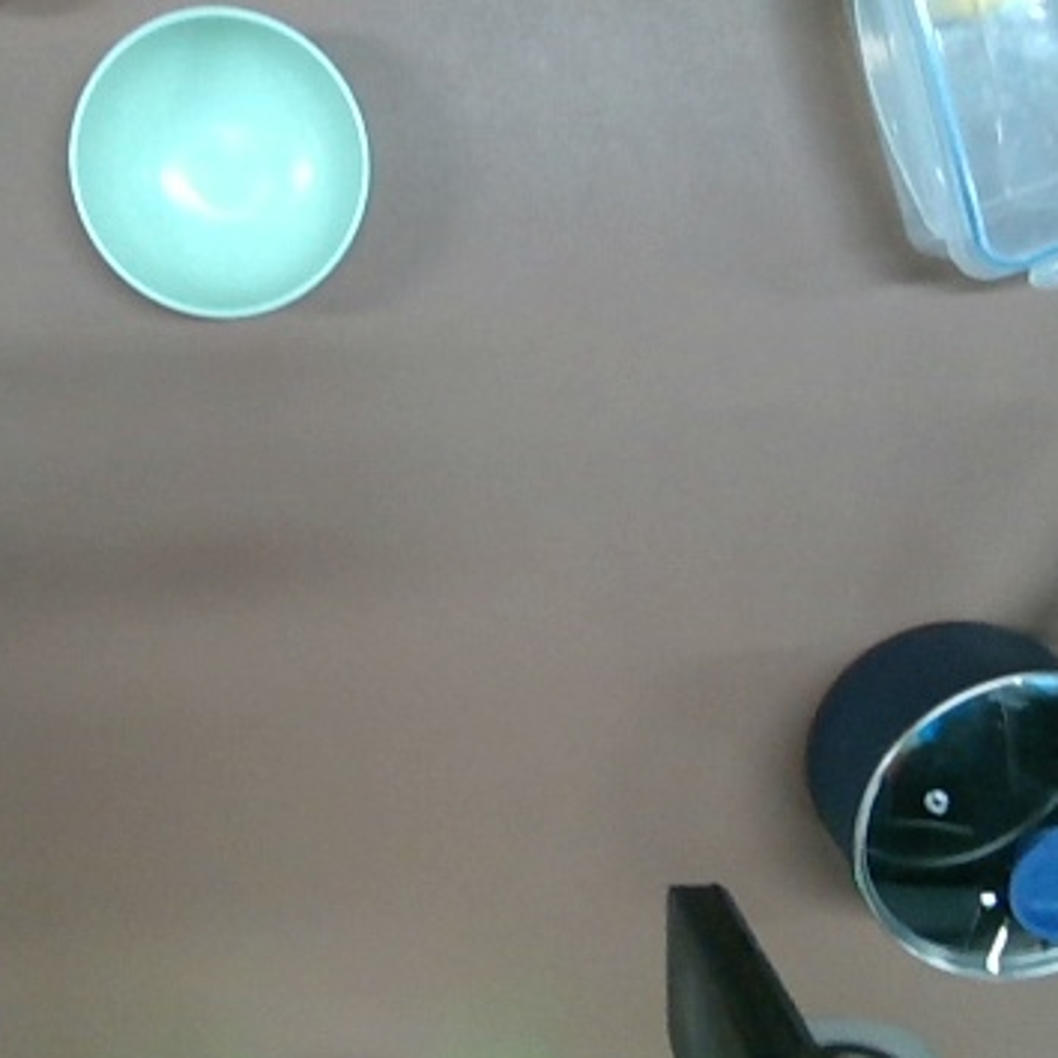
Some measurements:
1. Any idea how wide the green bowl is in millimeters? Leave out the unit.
134
